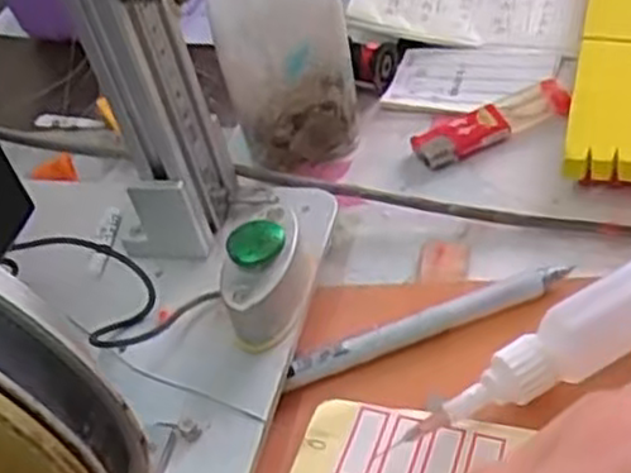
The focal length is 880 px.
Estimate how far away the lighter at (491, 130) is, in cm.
44.5
